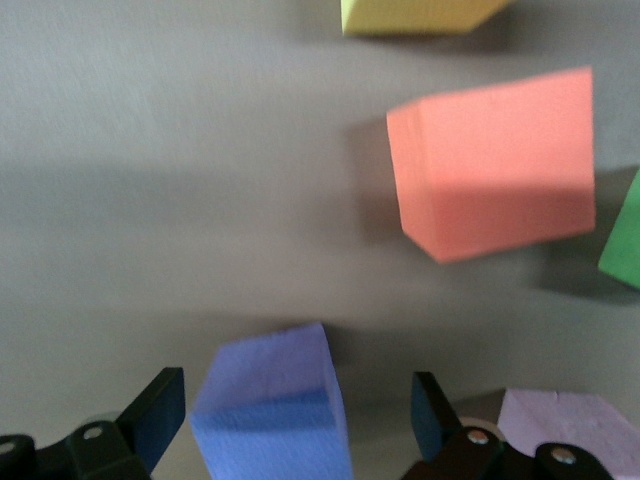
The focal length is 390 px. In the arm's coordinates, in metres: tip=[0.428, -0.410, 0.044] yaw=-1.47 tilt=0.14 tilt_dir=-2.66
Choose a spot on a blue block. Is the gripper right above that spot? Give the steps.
Blue block: pixel (272, 404)
Where the gripper would land: (298, 390)
Offset right in the image ≈ -0.011 m
Offset up in the image ≈ -0.004 m
Image right, in the arm's axes = (cos(yaw), sin(yaw)) = (cos(-1.47), sin(-1.47)) = (0.101, -0.995)
Image up, in the arm's axes = (-sin(yaw), cos(yaw)) = (0.995, 0.101)
Move = offset right · image right + offset up · image up = -0.011 · (0.101, -0.995) + (-0.004) · (0.995, 0.101) = (-0.005, 0.011) m
Goal = tip + move = (0.428, -0.410) + (-0.005, 0.011) = (0.423, -0.399) m
Length of the move = √((-0.005)² + 0.011²) = 0.012 m
Lined up (within 0.02 m)? 0.012 < 0.02, so yes
